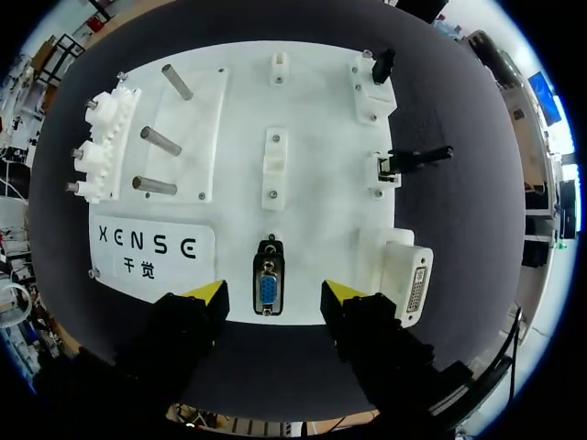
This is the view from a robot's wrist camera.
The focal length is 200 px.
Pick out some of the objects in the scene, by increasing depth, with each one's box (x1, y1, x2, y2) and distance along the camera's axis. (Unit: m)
metal peg: [140, 126, 182, 157]; 0.084 m
metal peg: [161, 64, 194, 101]; 0.085 m
metal peg: [132, 176, 177, 195]; 0.085 m
white plastic bracket: [349, 54, 397, 126]; 0.116 m
white plastic bracket: [270, 52, 290, 86]; 0.125 m
white plastic bracket: [365, 151, 402, 199]; 0.128 m
white plastic bracket: [261, 127, 288, 211]; 0.132 m
white plastic board: [90, 41, 394, 324]; 0.134 m

